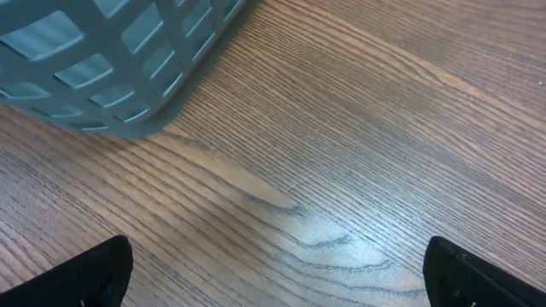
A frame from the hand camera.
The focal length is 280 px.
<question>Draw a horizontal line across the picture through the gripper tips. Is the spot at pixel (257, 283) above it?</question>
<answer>No</answer>
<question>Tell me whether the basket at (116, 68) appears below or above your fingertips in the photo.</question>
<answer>Above</answer>
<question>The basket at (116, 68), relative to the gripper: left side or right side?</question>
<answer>Left</answer>
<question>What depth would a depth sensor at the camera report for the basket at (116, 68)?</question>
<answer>About 118 millimetres</answer>
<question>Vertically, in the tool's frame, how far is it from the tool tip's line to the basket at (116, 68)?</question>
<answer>Up by 53 millimetres</answer>
